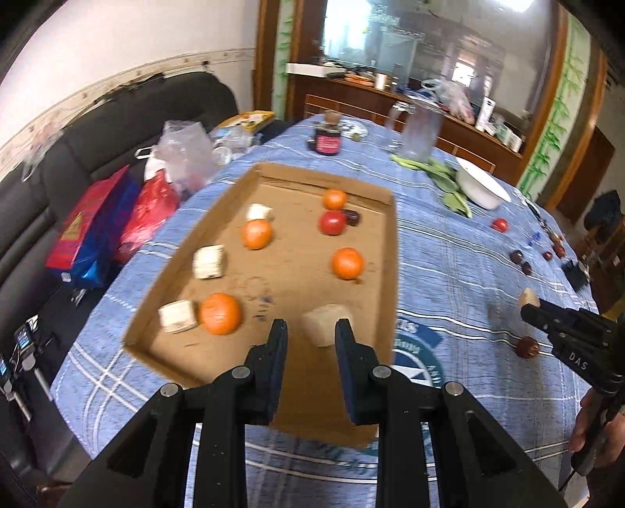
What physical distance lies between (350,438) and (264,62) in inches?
63.22

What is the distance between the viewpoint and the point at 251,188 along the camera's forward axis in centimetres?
32.9

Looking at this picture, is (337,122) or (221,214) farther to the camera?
(337,122)

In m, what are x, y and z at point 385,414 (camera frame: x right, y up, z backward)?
(0.022, -0.045, -0.059)

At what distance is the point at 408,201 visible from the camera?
1.200ft

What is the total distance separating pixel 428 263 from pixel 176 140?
71.0cm

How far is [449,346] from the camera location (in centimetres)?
20.9

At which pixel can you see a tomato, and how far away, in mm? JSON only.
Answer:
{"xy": [331, 222], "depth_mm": 274}

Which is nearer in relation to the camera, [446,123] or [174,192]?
[174,192]

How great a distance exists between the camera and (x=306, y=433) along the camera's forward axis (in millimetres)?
122

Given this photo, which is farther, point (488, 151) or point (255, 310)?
point (488, 151)

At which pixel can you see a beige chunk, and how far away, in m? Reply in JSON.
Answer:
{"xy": [320, 324], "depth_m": 0.180}

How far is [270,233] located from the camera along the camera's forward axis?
253mm

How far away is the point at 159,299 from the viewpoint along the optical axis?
18.6 cm

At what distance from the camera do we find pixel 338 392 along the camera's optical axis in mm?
174

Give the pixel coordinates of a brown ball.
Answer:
[526,347]

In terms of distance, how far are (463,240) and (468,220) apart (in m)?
0.044

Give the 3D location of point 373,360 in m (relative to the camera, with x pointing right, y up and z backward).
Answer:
(0.024, -0.037, -0.084)

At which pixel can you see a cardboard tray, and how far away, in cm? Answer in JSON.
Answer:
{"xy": [297, 281], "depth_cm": 24.0}

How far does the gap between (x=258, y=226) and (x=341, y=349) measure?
0.176 m

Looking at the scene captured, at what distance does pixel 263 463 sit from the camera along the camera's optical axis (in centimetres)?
13.0
